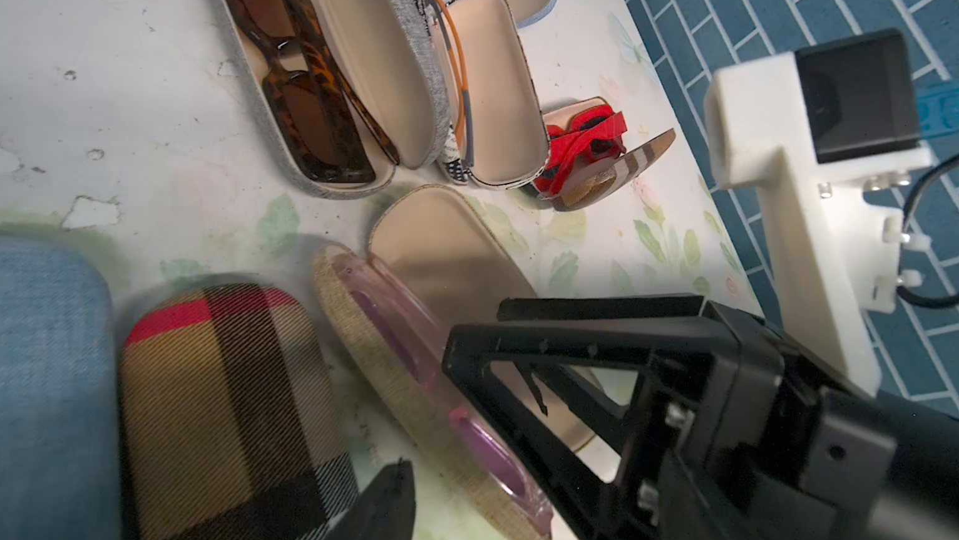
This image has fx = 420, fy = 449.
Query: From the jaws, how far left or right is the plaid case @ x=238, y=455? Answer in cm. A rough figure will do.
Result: 10 cm left
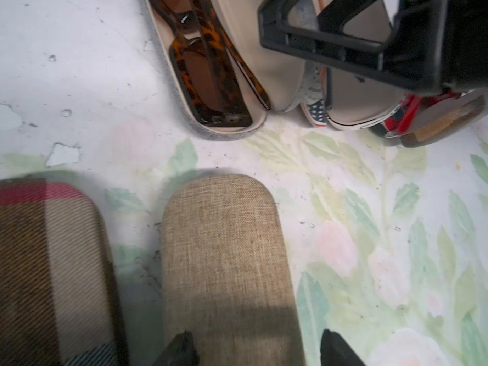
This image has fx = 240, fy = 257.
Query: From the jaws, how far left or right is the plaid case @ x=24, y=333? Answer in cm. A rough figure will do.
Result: 8 cm left
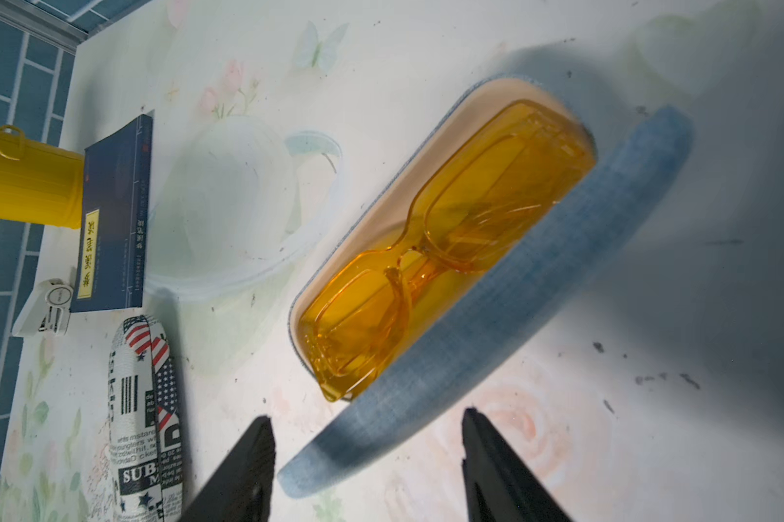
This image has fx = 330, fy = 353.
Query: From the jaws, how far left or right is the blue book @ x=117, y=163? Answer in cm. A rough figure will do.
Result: 28 cm left
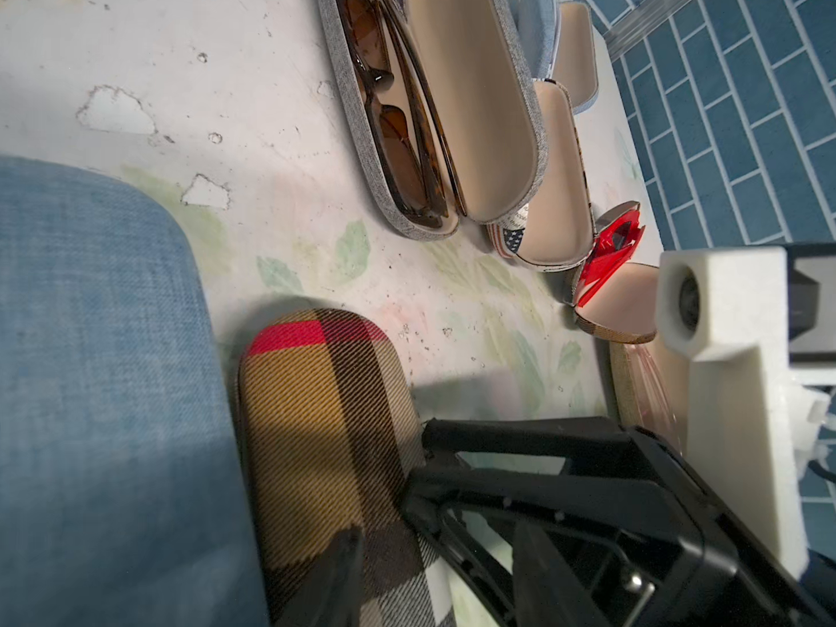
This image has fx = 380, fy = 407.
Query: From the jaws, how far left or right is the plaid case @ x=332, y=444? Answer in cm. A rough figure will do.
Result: 3 cm left
